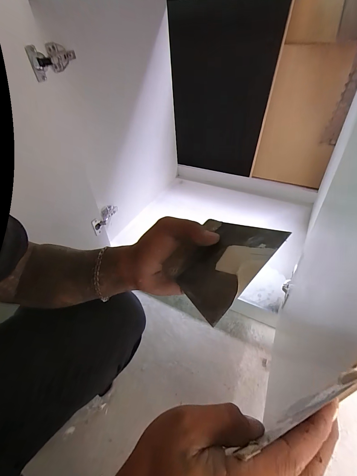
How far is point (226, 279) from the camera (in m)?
0.248
